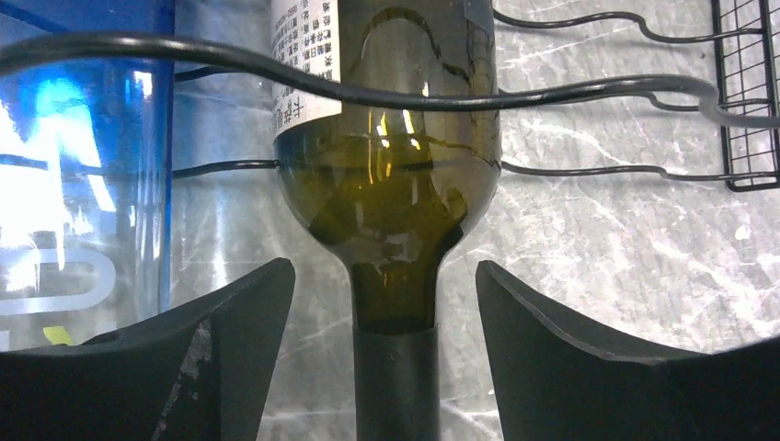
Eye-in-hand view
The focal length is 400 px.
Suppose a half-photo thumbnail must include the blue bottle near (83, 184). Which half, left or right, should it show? Left.
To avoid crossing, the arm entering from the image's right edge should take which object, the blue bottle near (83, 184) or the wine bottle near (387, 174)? The wine bottle.
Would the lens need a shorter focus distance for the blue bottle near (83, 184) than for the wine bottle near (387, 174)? No.
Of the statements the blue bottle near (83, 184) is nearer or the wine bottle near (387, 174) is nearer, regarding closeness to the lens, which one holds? The wine bottle is nearer.
